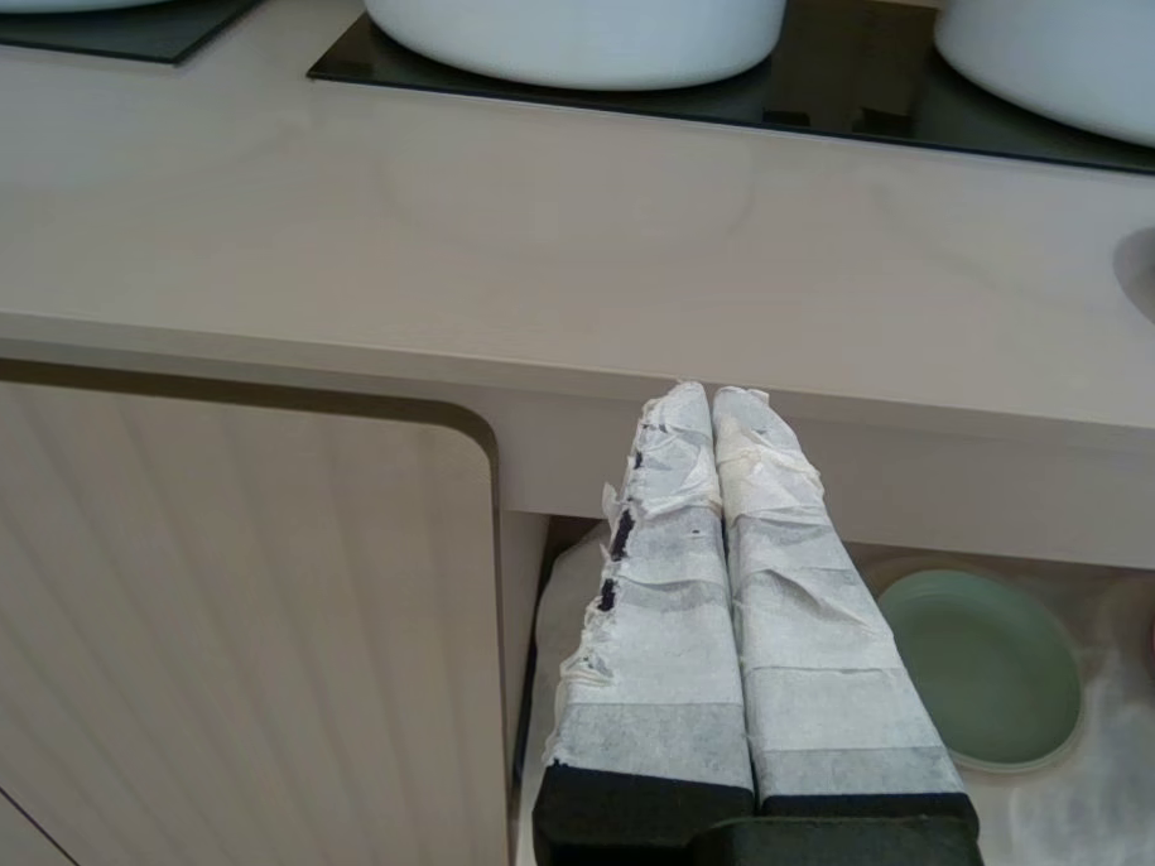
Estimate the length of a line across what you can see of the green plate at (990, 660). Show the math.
True size ≈ 19.6 cm
Endpoints: (945, 570), (1043, 765)
Size in the image = √((1043 − 945)² + (765 − 570)²) = 218 px
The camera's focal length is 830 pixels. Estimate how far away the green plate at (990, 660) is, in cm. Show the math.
Depth = focal length × true size ÷ size in the image = 830 × 19.6 ÷ 218 = 74.6 cm
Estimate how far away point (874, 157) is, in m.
0.544
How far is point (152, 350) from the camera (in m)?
0.348
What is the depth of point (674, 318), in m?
0.382
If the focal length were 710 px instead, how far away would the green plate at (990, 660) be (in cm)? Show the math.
Depth = focal length × true size ÷ size in the image = 710 × 19.6 ÷ 218 = 63.8 cm
